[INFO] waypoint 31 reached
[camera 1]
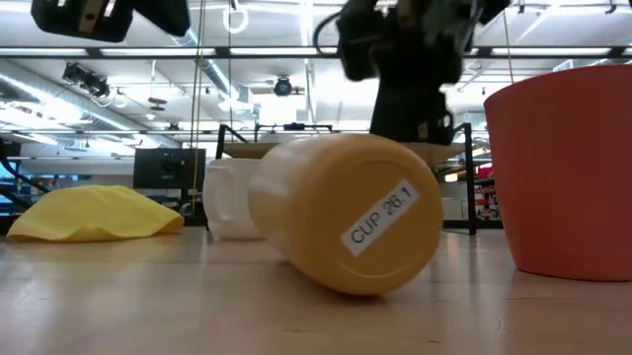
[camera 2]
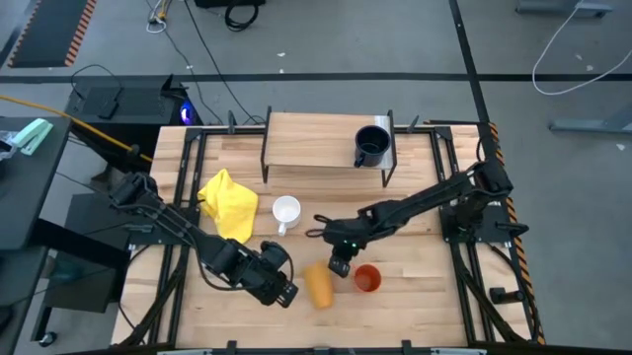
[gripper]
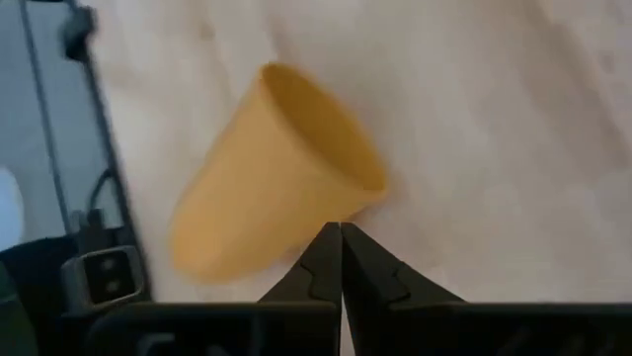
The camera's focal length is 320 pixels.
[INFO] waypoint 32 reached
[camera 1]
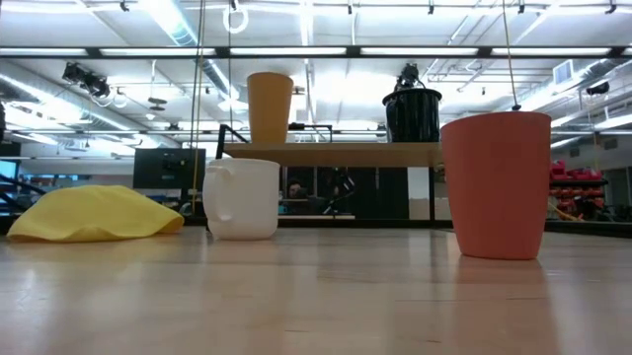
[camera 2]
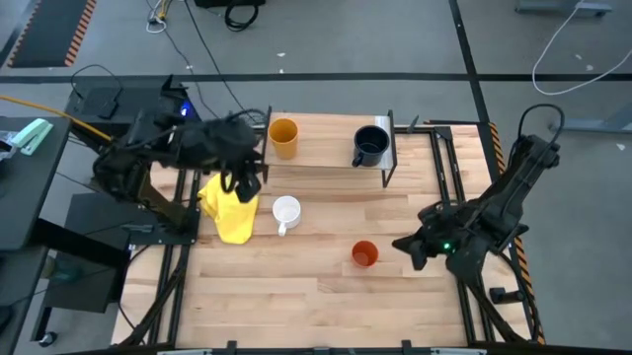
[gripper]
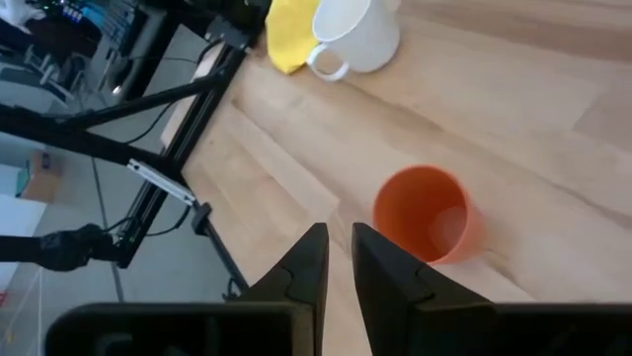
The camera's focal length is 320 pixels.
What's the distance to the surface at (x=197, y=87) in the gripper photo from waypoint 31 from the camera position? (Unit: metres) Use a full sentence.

Measured from the camera, the surface at (x=197, y=87) in the gripper photo from waypoint 31 is 0.260 m away.

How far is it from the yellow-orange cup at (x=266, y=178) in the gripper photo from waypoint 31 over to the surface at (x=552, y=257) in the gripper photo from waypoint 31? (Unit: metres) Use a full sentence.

The actual distance between the yellow-orange cup at (x=266, y=178) in the gripper photo from waypoint 31 and the surface at (x=552, y=257) in the gripper photo from waypoint 31 is close to 0.142 m.

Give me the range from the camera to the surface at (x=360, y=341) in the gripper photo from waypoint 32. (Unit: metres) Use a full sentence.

The z-distance from the camera to the surface at (x=360, y=341) in the gripper photo from waypoint 32 is 0.355 m.

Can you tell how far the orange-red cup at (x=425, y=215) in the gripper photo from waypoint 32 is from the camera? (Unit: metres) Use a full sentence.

Measured from the camera, the orange-red cup at (x=425, y=215) in the gripper photo from waypoint 32 is 0.325 m away.

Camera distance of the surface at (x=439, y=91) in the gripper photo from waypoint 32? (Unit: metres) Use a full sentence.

The depth of the surface at (x=439, y=91) in the gripper photo from waypoint 32 is 0.373 m.

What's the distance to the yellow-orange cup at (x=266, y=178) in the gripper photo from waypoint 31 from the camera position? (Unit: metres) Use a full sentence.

The camera is separated from the yellow-orange cup at (x=266, y=178) in the gripper photo from waypoint 31 by 0.139 m.

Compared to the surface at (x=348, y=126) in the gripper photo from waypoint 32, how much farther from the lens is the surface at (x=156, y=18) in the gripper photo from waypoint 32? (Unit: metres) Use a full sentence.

How much farther the surface at (x=156, y=18) in the gripper photo from waypoint 32 is than the surface at (x=348, y=126) in the gripper photo from waypoint 32 from the camera: 0.492 m.

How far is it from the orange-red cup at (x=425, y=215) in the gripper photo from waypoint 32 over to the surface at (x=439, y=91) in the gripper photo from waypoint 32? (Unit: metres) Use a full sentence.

A straight line from the orange-red cup at (x=425, y=215) in the gripper photo from waypoint 32 to the surface at (x=439, y=91) in the gripper photo from waypoint 32 would be 0.152 m long.

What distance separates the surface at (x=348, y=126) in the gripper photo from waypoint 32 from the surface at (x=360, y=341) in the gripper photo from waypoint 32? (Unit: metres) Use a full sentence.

The distance from the surface at (x=348, y=126) in the gripper photo from waypoint 32 to the surface at (x=360, y=341) in the gripper photo from waypoint 32 is 0.269 m.

